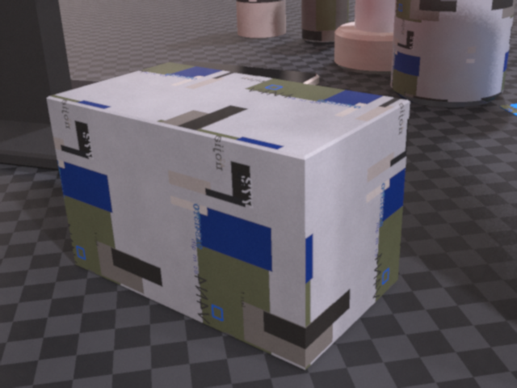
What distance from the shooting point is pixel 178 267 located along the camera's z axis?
0.25m

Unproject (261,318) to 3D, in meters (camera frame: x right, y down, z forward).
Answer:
(0.001, 0.044, 0.227)

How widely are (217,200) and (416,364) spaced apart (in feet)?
0.29

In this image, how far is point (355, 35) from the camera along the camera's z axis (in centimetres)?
58.8

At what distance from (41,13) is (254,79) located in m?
0.22

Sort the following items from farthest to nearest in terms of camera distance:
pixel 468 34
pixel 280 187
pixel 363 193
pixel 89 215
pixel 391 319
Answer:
pixel 468 34, pixel 89 215, pixel 391 319, pixel 363 193, pixel 280 187

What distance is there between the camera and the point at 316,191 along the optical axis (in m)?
0.20

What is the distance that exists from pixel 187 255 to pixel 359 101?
8.6cm

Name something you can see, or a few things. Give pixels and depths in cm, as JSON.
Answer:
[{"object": "box", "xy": [237, 198], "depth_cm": 21.3}]

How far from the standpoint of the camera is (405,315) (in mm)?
250

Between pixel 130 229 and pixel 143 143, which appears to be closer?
pixel 143 143

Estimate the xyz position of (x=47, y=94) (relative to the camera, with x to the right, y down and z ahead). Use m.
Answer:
(-0.146, -0.069, 0.445)

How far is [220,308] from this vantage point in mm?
239

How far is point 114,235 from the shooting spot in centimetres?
26.5

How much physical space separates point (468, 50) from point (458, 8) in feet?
0.10

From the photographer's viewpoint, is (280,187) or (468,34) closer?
(280,187)

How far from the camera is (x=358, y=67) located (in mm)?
594

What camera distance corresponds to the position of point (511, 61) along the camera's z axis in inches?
24.36
